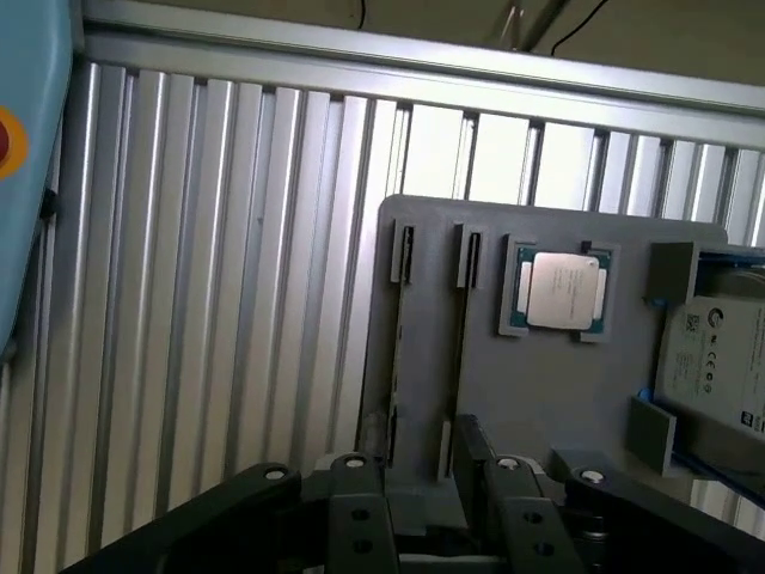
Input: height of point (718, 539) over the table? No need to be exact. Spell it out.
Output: twenty-one centimetres
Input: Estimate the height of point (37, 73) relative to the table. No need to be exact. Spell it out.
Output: five centimetres
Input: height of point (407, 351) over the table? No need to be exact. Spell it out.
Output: zero centimetres
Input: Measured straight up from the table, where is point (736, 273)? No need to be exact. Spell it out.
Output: five centimetres
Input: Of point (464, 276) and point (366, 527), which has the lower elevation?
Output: point (464, 276)
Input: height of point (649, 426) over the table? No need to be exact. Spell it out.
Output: two centimetres
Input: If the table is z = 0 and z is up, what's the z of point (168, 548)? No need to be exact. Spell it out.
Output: twenty-one centimetres
